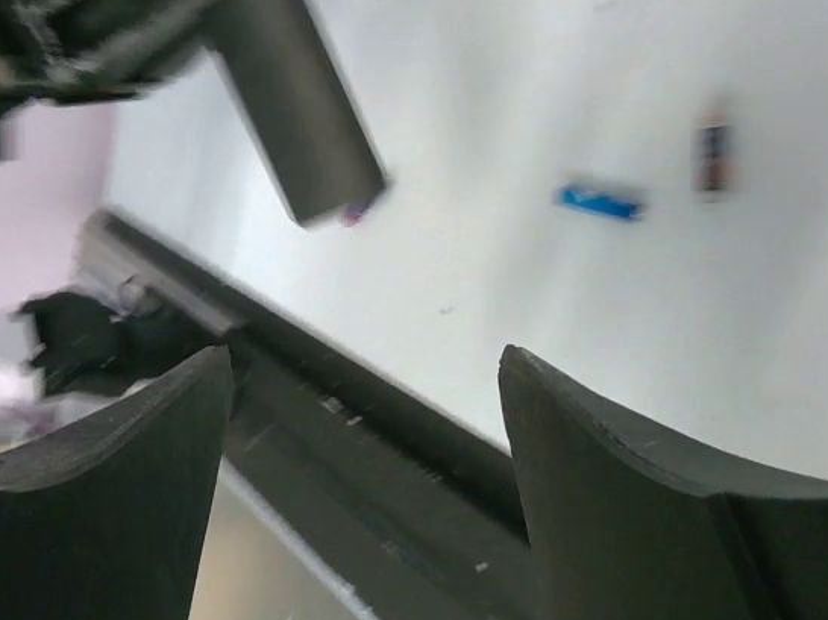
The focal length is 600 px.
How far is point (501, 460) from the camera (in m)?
0.351
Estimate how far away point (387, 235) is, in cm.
41.0
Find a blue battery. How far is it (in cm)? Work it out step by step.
Pixel: (590, 197)
Edge pixels: (557, 194), (644, 207)
Span in the image = √((644 - 557)² + (207 - 194)²) = 88 px
Real span ≈ 4.5 cm
Depth = focal length · real span / span in the image = 600 · 4.5 / 88 = 30.7 cm
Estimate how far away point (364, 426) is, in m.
0.423
